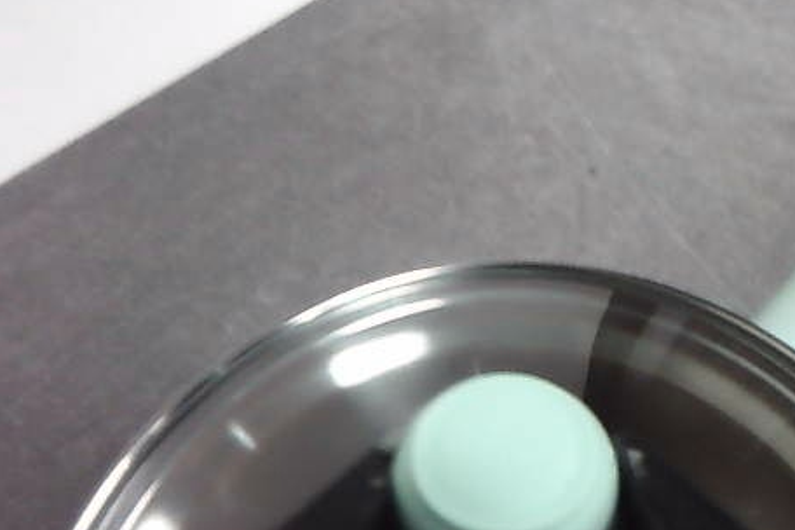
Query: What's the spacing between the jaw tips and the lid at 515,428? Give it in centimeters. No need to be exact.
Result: 2
